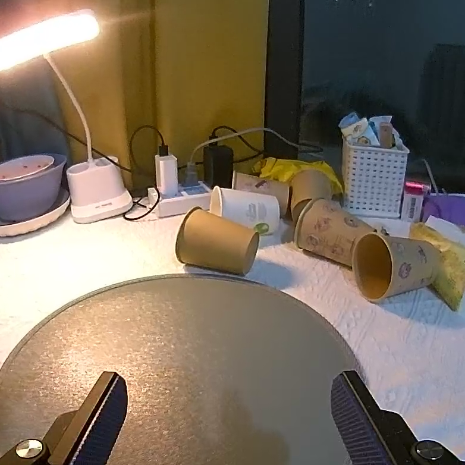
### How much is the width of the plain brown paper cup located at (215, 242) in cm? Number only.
5.9

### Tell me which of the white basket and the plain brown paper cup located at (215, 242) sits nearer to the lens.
plain brown paper cup

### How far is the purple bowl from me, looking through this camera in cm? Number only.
49.6

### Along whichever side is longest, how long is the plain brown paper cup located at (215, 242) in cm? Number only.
8.9

